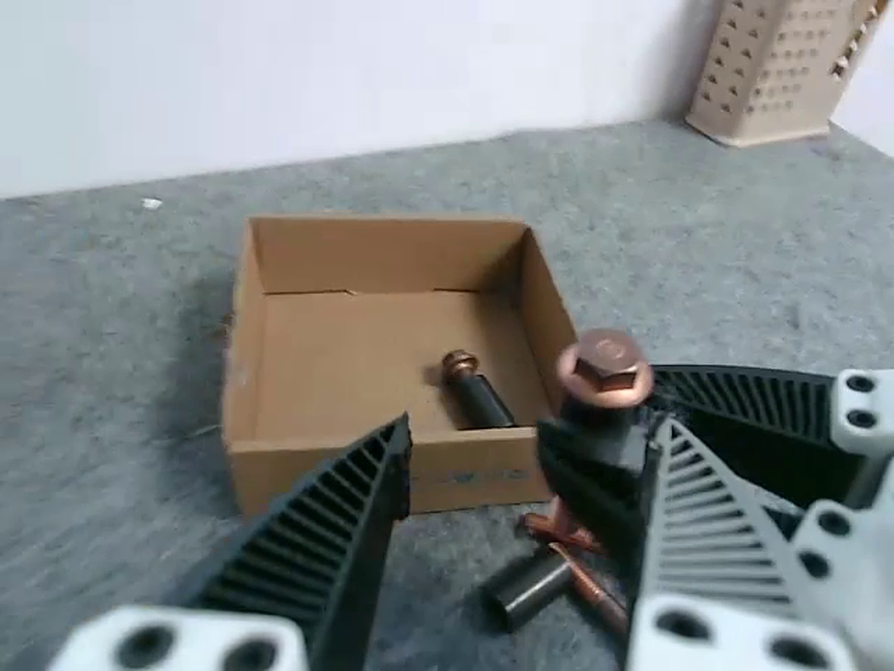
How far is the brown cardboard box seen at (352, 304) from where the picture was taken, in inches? 14.4 in
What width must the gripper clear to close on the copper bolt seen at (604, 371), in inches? 0.7 in
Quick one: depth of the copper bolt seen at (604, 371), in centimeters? 13.4 cm
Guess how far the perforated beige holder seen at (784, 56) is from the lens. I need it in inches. 21.1 in
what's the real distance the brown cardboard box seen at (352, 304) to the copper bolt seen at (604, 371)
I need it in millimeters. 250 mm
